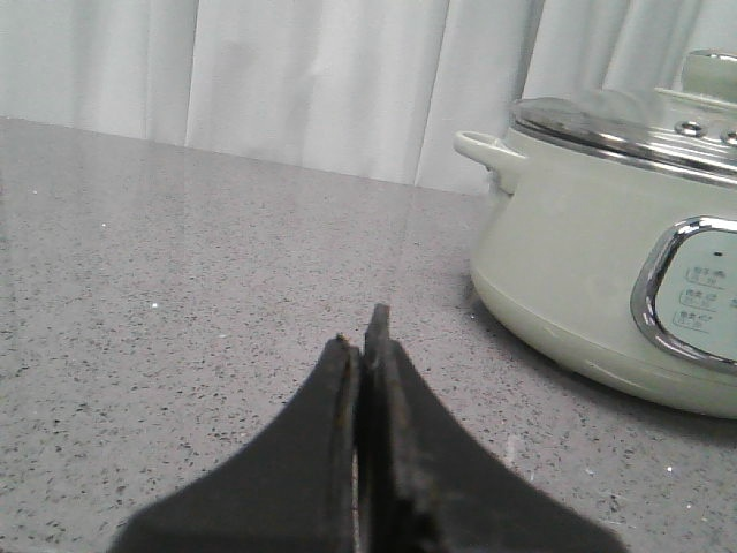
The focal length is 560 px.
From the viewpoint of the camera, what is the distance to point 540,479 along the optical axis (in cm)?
25.0

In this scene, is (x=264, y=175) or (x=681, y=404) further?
(x=264, y=175)

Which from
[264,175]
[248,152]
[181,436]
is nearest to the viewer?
[181,436]

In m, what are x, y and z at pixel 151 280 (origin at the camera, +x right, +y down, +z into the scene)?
(-0.144, 0.019, 0.375)

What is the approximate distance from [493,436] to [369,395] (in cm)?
18.2

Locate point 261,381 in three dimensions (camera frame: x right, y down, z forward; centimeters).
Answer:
(-5.4, 6.6, 28.6)

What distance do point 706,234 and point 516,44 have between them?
1.696ft

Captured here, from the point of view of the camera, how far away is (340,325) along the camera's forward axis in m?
0.357

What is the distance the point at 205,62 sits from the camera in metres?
0.725

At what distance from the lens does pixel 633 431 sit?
298 mm

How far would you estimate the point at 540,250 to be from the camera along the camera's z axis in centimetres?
32.5

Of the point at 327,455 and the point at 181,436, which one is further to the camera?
the point at 181,436

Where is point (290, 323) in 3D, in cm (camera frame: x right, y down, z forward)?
(-4.9, 4.4, 34.9)

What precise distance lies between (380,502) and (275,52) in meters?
0.712

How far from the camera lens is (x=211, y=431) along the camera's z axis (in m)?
0.245

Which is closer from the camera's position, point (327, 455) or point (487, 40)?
point (327, 455)

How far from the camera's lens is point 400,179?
78.2 cm

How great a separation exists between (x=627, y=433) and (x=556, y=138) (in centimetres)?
16.2

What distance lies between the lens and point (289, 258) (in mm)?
453

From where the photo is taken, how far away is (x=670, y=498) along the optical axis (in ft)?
0.828

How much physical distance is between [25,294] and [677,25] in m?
0.748

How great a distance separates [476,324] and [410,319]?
4.8 centimetres

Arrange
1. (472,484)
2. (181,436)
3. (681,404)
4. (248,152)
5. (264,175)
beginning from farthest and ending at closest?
1. (248,152)
2. (264,175)
3. (681,404)
4. (181,436)
5. (472,484)
